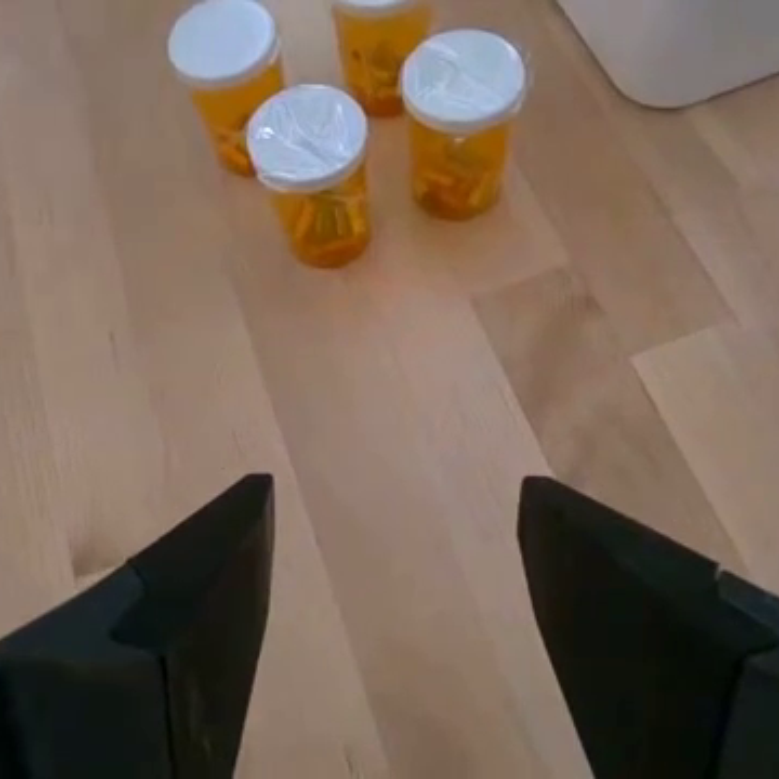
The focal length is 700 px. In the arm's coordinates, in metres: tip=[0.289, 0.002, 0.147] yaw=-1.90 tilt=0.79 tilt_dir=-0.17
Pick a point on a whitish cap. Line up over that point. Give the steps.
Whitish cap: pixel (223, 42)
Spot straight below the gripper: (428, 618)
Gap right in the picture ≈ -0.069 m
Gap up in the picture ≈ 0.210 m
Picture right, in the arm's axes = (cos(yaw), sin(yaw)) = (cos(-1.90), sin(-1.90)) = (-0.323, -0.946)
Picture up, in the arm's axes = (-sin(yaw), cos(yaw)) = (0.946, -0.323)
Move = gap right × picture right + gap up × picture up = -0.069 × (-0.323, -0.946) + 0.210 × (0.946, -0.323) = (0.221, -0.003) m
Target = tip + move = (0.289, 0.002) + (0.221, -0.003) = (0.510, -0.001) m
Distance to move = √(0.221² + (-0.003)²) = 0.221 m
Already lined up (within 0.02 m)? 0.221 ≥ 0.02, so no
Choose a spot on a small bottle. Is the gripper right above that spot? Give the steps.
Small bottle: pixel (464, 72)
Spot straight below the gripper: (428, 618)
Gap right in the picture ≈ 0.024 m
Gap up in the picture ≈ 0.181 m
Picture right, in the arm's axes = (cos(yaw), sin(yaw)) = (cos(-1.90), sin(-1.90)) = (-0.323, -0.946)
Picture up, in the arm's axes = (-sin(yaw), cos(yaw)) = (0.946, -0.323)
Move = gap right × picture right + gap up × picture up = 0.024 × (-0.323, -0.946) + 0.181 × (0.946, -0.323) = (0.163, -0.081) m
Target = tip + move = (0.289, 0.002) + (0.163, -0.081) = (0.452, -0.079) m
Distance to move = √(0.163² + (-0.081)²) = 0.182 m
Lined up (within 0.02 m)? 0.182 ≥ 0.02, so no
